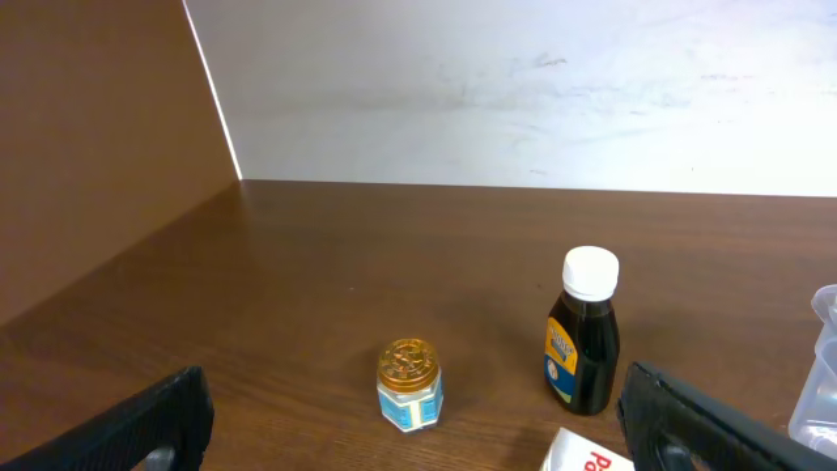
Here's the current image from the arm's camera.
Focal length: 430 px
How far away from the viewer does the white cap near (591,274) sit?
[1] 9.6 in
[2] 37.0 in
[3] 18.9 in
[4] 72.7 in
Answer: 1
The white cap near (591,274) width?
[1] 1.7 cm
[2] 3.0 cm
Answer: 2
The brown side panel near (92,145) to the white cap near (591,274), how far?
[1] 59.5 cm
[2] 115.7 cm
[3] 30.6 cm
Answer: 1
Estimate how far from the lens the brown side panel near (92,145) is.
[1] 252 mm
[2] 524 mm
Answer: 2
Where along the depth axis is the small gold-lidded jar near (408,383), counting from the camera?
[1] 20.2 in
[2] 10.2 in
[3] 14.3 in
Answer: 2
